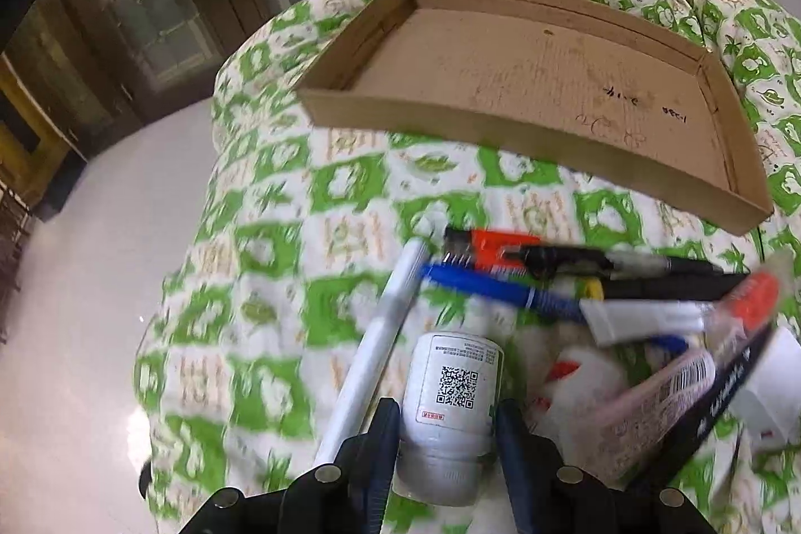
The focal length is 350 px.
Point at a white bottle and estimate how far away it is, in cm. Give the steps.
Position in the image: (452, 408)
Edge pixels: (401, 413), (492, 424)
Size in pixels = sqrt((492 - 401)^2 + (424 - 413)^2) = 92 px
Real size: about 3.0 cm
Distance from the camera = focal length * real size / size in pixels = 350 * 3.0 / 92 = 11.4 cm
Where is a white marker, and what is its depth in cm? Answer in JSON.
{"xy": [373, 346], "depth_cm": 14.3}
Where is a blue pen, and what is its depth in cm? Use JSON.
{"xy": [497, 289], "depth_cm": 14.8}
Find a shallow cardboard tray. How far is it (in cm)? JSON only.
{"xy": [734, 205], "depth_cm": 14.2}
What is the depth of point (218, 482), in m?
0.119
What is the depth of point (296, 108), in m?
0.208
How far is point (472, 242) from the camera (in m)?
0.158
